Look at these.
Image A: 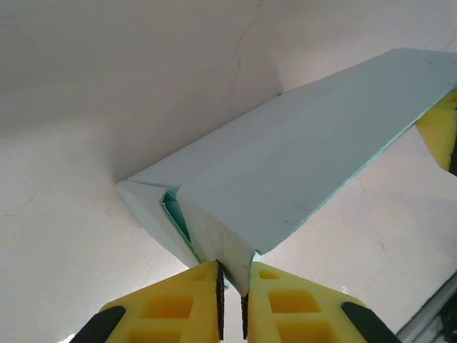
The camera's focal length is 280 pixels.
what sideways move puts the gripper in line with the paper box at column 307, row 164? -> Just about 0.022 metres to the right.
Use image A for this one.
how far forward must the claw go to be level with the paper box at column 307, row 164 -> Around 0.007 metres forward.
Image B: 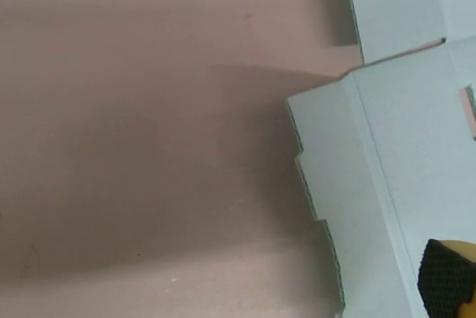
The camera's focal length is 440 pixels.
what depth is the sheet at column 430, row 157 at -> 0.155 metres, roughly.
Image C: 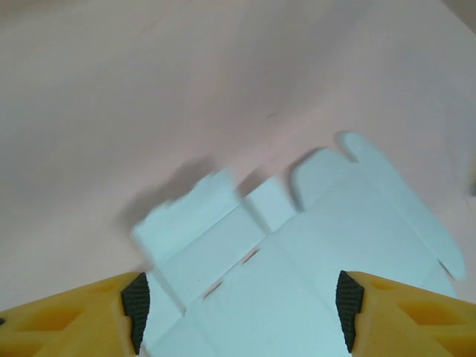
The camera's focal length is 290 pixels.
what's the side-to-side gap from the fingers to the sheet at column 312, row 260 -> About 0.069 metres to the right, I think.
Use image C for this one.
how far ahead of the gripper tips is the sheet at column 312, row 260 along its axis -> Still 0.152 metres.
